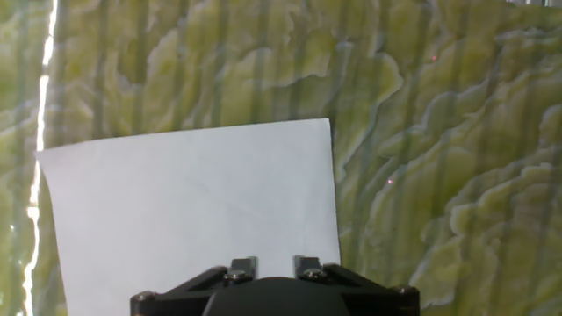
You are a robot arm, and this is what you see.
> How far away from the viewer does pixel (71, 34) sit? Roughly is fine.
16 inches
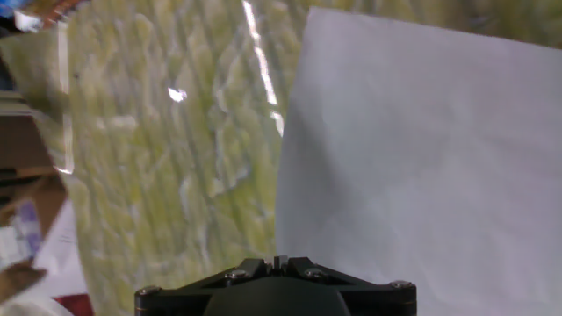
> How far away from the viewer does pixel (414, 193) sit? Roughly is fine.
13 inches
